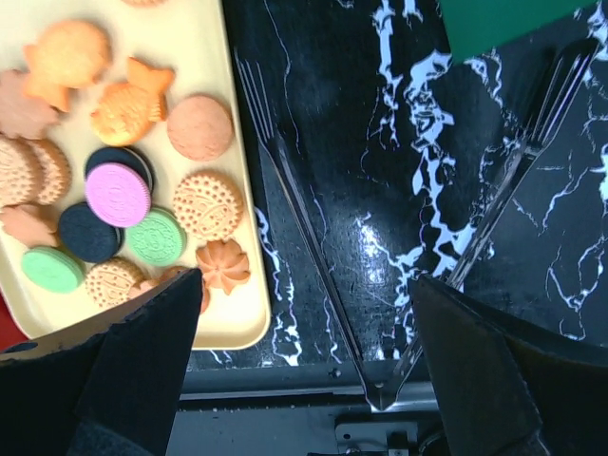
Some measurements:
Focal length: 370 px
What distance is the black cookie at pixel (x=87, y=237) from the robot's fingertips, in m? 0.200 meters.
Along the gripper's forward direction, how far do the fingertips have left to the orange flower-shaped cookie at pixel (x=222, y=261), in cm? 7.4 centimeters.
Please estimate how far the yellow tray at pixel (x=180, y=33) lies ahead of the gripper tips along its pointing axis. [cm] 15.6 centimeters.
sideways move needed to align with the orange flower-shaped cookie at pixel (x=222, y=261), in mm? Left by 59 millimeters.
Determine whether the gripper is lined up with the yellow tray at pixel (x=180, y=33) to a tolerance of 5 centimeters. No.
